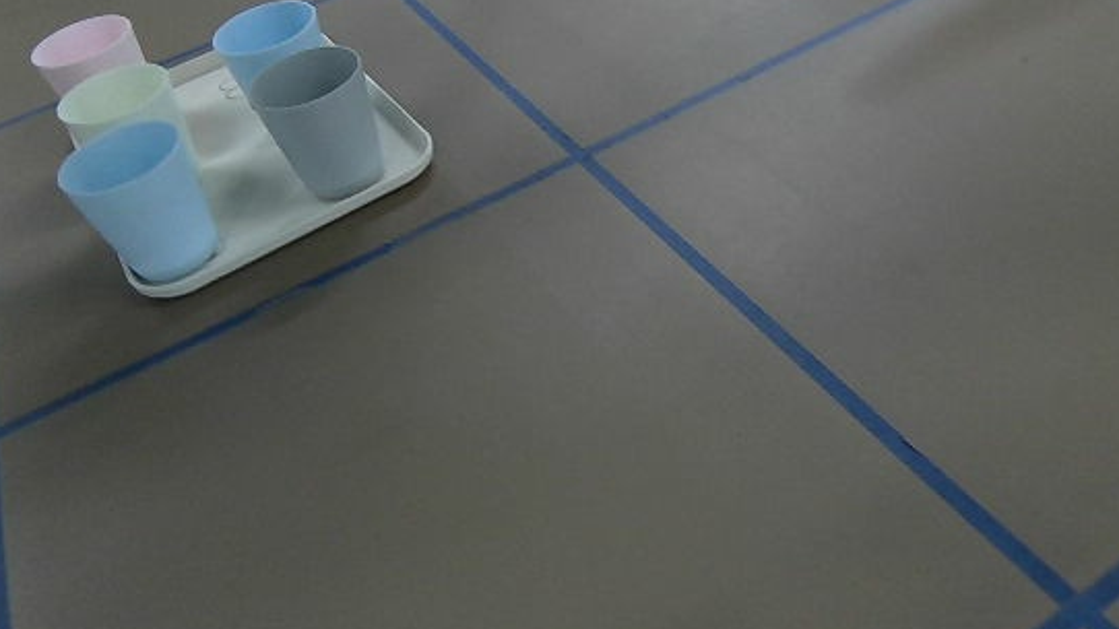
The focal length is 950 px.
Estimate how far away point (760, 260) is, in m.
0.545
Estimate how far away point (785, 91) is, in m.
0.668
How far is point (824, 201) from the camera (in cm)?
57.4
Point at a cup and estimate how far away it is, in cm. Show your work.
Pixel: (314, 97)
Opposite edges: (293, 57), (359, 188)
Apparent size = √((359 − 293)² + (188 − 57)²) = 147 px
Real size ≈ 10.0 cm
Depth = focal length × real size ÷ apparent size = 950 × 10.0 ÷ 147 = 64.6 cm
